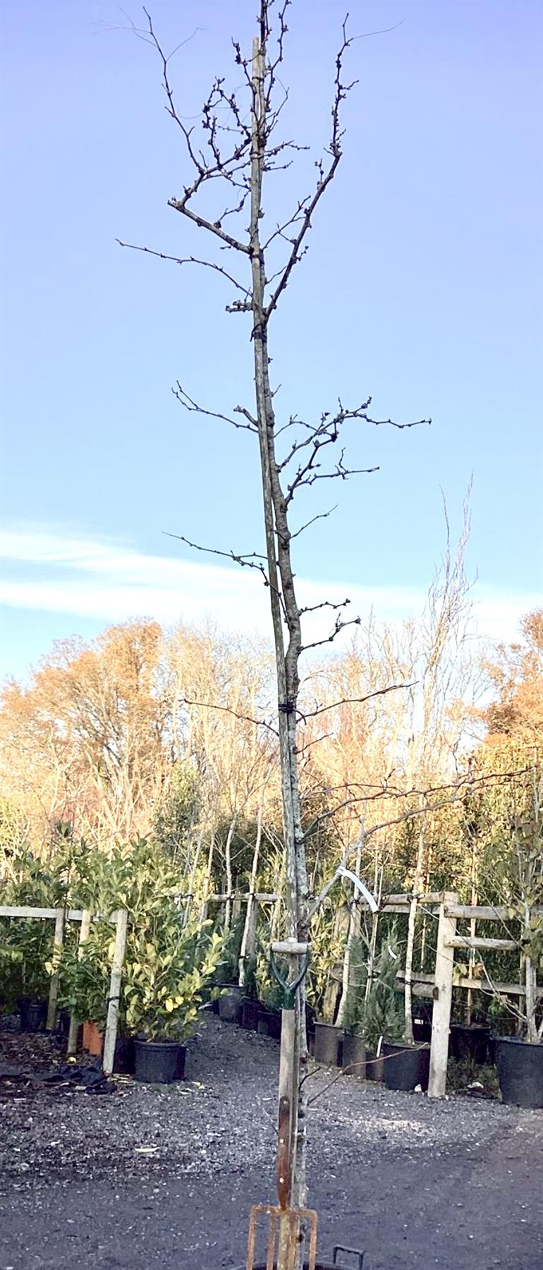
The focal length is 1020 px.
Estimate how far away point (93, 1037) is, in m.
7.980
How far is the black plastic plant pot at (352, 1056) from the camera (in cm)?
825.0
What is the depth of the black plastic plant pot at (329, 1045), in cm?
875.0
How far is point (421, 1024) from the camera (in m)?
9.070
